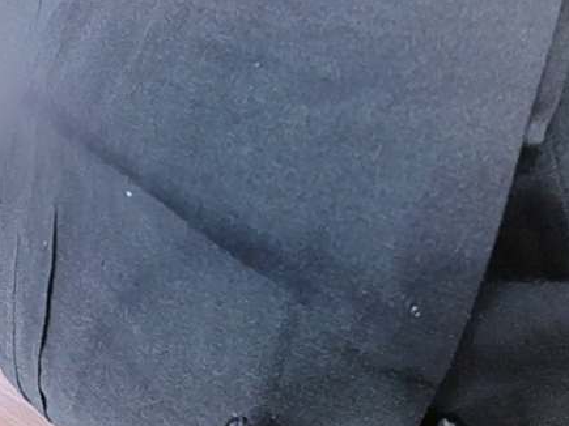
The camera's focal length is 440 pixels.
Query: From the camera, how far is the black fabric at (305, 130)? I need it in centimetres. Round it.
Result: 10 cm
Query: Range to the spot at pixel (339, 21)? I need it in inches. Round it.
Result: 4 in
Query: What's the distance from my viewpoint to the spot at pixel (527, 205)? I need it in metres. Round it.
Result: 0.09 m
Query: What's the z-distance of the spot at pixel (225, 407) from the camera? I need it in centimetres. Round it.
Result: 10 cm
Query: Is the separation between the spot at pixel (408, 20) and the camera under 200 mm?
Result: yes
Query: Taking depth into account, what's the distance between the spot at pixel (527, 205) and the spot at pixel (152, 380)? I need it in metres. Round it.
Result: 0.11 m
